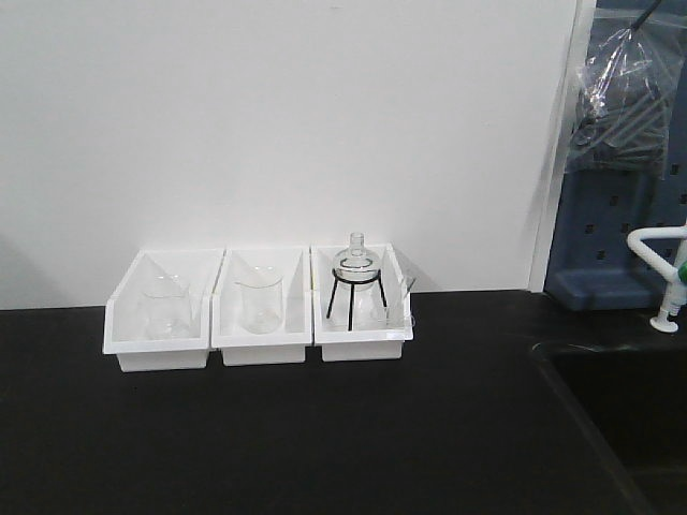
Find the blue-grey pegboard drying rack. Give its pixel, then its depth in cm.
(593, 266), 104.9 cm
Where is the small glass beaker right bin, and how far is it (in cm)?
(398, 300), 84.1 cm
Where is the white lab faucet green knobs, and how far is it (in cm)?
(659, 265), 77.3 cm
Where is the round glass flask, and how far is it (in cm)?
(354, 268), 87.3 cm
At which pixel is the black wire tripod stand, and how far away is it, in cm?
(352, 283), 86.6 cm
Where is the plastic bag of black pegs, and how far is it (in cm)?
(630, 67), 86.3 cm
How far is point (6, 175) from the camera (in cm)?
90.1
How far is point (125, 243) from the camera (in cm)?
97.9
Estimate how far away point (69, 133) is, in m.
0.89
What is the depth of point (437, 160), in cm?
95.2
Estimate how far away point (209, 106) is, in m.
0.89
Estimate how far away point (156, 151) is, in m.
0.91
